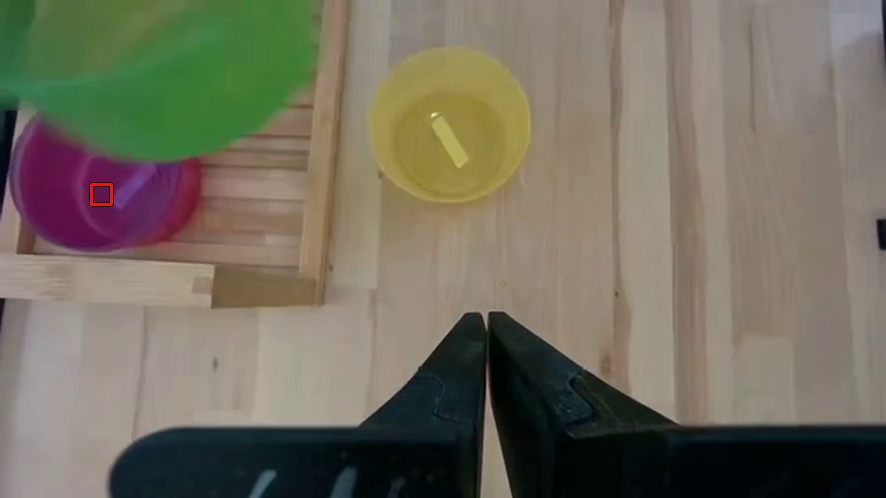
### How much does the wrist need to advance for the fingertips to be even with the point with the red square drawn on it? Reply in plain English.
Along where the gripper points, the separation between its tips and the point with the red square drawn on it is 25.4 cm.

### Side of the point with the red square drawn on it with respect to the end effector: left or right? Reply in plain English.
Horizontally, the point with the red square drawn on it is offset from the gripper to the left.

